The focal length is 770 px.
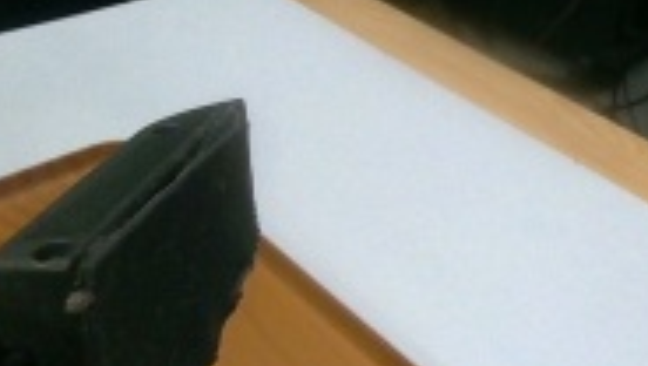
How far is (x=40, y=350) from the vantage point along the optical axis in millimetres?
70

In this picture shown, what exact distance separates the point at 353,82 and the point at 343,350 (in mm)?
264

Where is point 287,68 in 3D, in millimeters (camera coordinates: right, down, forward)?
(-27, -90, 615)

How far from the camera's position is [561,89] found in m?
1.760

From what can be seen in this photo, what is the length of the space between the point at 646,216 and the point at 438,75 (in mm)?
243

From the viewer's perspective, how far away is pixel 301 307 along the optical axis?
1.358 feet

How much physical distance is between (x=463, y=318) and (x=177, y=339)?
344mm

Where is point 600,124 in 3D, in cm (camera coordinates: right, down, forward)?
(22.4, -4.6, 59.6)

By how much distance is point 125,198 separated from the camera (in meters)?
0.075

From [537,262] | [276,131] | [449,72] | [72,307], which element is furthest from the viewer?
[449,72]

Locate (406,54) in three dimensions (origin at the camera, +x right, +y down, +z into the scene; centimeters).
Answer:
(7.4, -11.5, 68.1)

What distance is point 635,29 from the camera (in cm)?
188.6

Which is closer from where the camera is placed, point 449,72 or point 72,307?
point 72,307

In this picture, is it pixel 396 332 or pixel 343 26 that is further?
pixel 343 26

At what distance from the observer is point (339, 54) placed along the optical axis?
634 millimetres

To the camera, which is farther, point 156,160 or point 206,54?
point 206,54

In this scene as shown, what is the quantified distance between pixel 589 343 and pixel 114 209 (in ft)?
1.199

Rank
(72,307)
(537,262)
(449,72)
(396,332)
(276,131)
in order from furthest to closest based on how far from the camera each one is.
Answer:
(449,72)
(276,131)
(537,262)
(396,332)
(72,307)

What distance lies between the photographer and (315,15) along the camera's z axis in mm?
691

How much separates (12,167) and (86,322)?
0.474 metres

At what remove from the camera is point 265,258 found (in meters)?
0.439

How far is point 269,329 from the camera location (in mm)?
403
